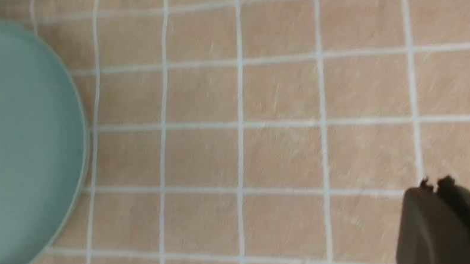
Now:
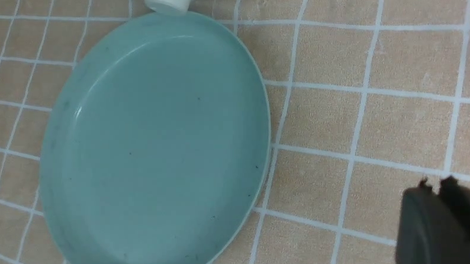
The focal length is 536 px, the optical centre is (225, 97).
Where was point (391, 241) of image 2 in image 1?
[207, 190]
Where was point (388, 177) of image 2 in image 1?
[196, 137]
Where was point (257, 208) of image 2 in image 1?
[87, 188]
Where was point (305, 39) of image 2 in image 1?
[105, 28]
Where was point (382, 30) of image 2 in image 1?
[170, 12]
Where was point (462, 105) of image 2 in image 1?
[244, 66]
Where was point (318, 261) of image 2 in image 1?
[149, 221]
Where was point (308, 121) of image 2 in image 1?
[120, 102]
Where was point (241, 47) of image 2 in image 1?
[45, 44]
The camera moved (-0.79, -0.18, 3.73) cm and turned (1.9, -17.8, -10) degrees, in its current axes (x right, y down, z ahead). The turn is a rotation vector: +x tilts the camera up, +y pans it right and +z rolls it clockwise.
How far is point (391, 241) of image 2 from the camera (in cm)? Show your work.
Same point in image 1: (207, 190)
Lens distortion: small
Without the rotation = (207, 190) rotated by (-1.9, 17.8, 10) degrees = (358, 222)
Parallax in x = 358 − 391 = -33 px
Pixels from centre = 358 − 225 = 133 px
Depth = (focal length × move right − pixels from centre × move ahead) / parallax = (536 × (-0.79) − 133 × 3.73) / (-33) = (-423.44 − 496.09) / (-33) = -919.53 / (-33) = 27.9 cm
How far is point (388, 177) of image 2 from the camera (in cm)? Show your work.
Same point in image 1: (196, 137)
Lens distortion: small
Without the rotation = (196, 137) rotated by (-1.9, 17.8, 10) degrees = (356, 166)
Parallax in x = 356 − 388 = -32 px
Pixels from centre = 356 − 225 = 131 px
Depth = (focal length × move right − pixels from centre × move ahead) / parallax = (536 × (-0.79) − 131 × 3.73) / (-32) = (-423.44 − 488.63) / (-32) = -912.07 / (-32) = 28.5 cm
